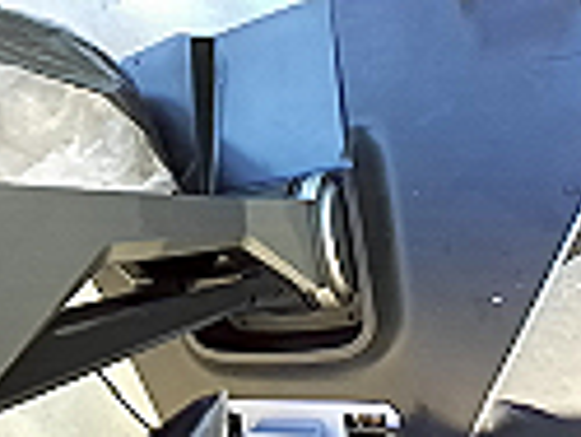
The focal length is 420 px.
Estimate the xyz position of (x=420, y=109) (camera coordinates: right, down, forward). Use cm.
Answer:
(12.6, -10.6, 40.3)

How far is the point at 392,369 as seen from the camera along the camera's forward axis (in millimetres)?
394

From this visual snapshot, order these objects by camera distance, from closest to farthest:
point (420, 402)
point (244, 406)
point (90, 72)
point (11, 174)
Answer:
point (11, 174), point (90, 72), point (420, 402), point (244, 406)

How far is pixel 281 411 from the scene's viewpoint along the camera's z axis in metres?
0.417

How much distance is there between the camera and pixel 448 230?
383 millimetres

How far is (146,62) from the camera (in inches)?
21.79

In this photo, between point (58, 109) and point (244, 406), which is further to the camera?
point (244, 406)

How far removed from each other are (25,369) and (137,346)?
5.0cm

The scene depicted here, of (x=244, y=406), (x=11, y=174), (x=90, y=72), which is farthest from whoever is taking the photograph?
(x=244, y=406)

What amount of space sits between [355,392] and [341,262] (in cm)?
13.2

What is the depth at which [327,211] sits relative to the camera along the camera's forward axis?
387mm

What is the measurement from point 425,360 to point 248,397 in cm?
19.4

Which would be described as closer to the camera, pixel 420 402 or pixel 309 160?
pixel 420 402

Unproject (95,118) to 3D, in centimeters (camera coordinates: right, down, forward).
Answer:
(-15.2, -7.8, 33.2)

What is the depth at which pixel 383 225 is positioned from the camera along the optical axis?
0.403 m

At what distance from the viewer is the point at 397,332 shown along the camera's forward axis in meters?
0.393

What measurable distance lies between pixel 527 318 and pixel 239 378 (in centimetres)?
30.3

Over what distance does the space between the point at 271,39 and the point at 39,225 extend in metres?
0.413

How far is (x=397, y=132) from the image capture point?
1.341ft

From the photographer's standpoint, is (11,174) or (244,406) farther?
(244,406)

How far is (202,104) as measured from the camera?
0.522m

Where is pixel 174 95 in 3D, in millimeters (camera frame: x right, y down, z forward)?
(-145, -154, 528)

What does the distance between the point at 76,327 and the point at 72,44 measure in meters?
0.256
